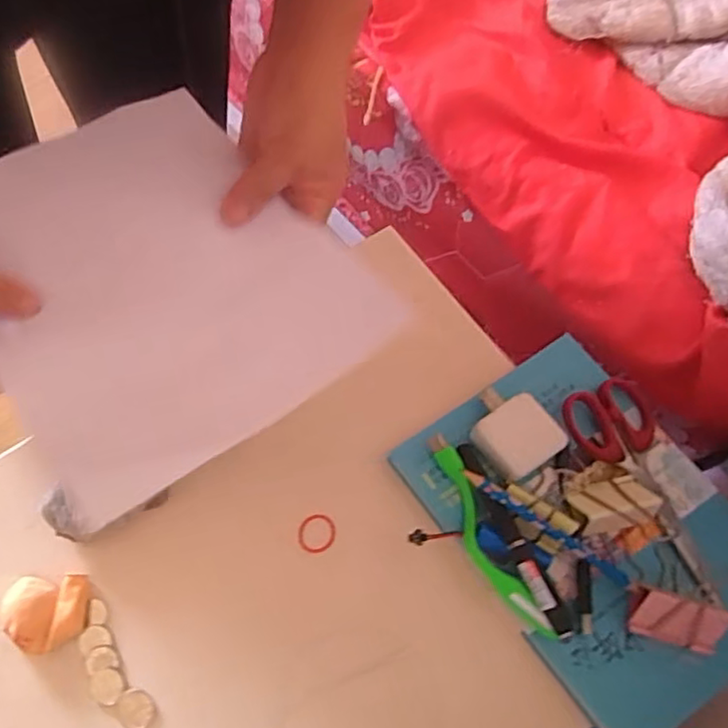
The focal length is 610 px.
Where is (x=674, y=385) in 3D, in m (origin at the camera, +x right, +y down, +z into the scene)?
(0.238, 0.022, 0.549)

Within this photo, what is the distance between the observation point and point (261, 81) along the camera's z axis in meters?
0.371

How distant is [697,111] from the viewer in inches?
25.35

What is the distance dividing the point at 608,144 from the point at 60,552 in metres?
0.592

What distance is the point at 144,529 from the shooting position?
44.2 cm

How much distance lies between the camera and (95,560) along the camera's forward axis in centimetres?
41.0

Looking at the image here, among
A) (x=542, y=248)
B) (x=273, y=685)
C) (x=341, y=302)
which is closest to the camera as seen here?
(x=341, y=302)

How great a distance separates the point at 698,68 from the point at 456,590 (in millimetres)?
513

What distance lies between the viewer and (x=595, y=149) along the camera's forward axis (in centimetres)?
62.3

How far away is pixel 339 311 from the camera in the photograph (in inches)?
14.27

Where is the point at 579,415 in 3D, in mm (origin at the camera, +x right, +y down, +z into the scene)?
(147, 41, 477)

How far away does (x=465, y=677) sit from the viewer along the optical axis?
416mm

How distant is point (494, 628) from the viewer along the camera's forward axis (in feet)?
1.438

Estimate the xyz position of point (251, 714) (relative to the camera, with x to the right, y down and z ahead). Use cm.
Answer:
(-7.7, 23.9, 38.7)

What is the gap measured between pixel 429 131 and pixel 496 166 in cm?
7.1

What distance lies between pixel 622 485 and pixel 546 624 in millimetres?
116

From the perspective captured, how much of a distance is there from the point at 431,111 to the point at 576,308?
22.4cm

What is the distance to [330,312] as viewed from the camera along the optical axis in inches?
14.29

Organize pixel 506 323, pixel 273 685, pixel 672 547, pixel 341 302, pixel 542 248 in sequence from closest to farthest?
pixel 341 302
pixel 273 685
pixel 672 547
pixel 542 248
pixel 506 323

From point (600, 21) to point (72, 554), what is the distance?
68.0 centimetres

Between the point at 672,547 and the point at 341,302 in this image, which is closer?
the point at 341,302

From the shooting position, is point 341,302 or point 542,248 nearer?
point 341,302
